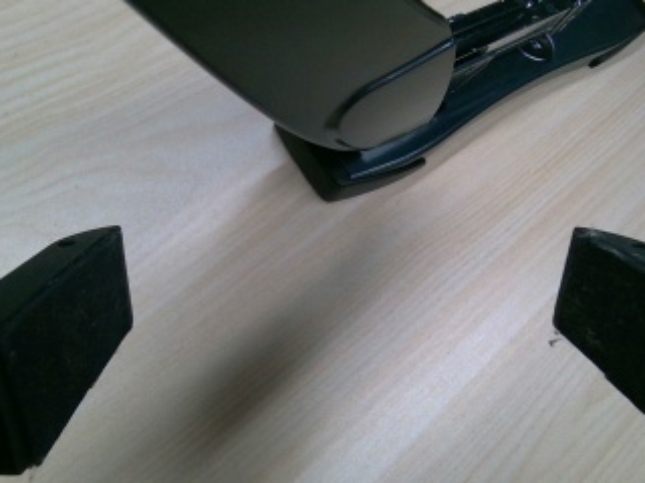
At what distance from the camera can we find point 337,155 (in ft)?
0.577

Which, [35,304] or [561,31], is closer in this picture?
[35,304]

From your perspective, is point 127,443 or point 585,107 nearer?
point 127,443

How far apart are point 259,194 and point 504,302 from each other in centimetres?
11.2

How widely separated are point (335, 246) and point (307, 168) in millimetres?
34

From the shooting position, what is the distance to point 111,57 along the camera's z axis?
0.587 feet

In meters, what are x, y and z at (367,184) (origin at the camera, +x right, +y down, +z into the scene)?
(0.018, -0.023, 0.179)

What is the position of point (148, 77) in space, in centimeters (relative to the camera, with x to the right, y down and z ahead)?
(-7.3, -6.8, 18.0)

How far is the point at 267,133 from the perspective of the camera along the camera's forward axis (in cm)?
18.4

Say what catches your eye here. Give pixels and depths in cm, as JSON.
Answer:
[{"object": "stapler", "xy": [339, 81], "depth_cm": 9.3}]

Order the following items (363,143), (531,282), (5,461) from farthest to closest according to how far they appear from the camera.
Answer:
(531,282)
(363,143)
(5,461)

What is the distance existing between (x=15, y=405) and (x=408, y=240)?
0.487 ft

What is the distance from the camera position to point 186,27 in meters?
0.060

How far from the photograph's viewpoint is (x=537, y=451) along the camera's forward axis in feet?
0.551

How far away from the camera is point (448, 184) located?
197 millimetres

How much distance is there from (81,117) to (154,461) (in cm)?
12.9

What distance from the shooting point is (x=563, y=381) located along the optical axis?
180mm

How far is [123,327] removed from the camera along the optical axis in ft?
0.298
